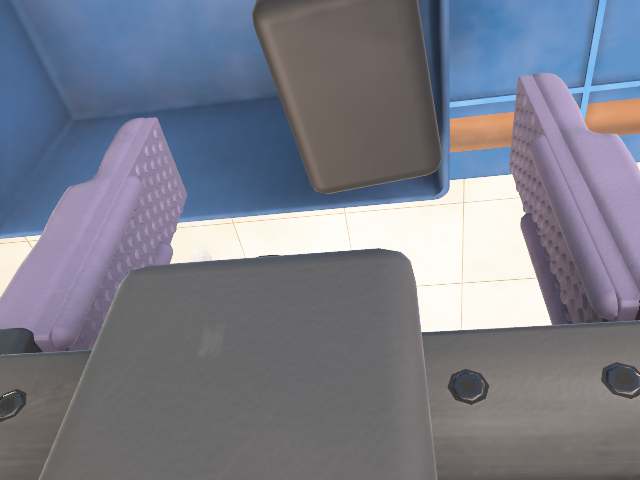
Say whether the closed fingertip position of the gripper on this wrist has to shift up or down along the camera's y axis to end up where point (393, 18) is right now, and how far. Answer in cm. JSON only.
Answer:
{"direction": "up", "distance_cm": 5.0}

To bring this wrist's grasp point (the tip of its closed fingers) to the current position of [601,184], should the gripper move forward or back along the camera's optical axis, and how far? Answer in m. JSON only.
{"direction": "back", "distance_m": 0.051}

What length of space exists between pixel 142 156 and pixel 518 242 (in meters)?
1.458

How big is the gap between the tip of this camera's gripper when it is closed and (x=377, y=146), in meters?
0.079

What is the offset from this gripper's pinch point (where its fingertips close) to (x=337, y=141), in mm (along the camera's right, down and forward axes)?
(3, -13, 75)

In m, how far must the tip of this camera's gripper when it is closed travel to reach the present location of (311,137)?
0.076

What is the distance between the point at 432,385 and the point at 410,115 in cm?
16.8

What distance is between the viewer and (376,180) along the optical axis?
0.244 m

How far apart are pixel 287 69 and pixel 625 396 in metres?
0.174

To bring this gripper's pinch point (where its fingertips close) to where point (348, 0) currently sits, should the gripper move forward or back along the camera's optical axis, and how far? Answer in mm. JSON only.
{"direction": "forward", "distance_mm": 36}

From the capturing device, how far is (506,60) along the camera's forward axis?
1.205 feet

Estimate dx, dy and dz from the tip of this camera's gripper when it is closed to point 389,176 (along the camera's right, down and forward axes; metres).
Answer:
(0.026, 0.000, 0.086)

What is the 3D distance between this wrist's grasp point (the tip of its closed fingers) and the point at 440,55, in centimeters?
10.3

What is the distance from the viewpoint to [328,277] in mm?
54

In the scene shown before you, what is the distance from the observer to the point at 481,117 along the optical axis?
39.7 cm

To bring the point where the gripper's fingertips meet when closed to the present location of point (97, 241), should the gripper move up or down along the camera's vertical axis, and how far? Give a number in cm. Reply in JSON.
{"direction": "down", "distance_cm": 2.8}

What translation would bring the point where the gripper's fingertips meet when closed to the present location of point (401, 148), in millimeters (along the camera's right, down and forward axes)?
(29, -10, 76)

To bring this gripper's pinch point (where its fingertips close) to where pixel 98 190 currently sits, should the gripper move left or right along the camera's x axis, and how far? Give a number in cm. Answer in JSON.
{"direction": "left", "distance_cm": 5.5}

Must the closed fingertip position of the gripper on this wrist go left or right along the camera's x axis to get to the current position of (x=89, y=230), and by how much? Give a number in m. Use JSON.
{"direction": "left", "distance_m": 0.054}

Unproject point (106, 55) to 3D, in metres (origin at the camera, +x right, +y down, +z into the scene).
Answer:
(-0.143, -0.124, 0.375)
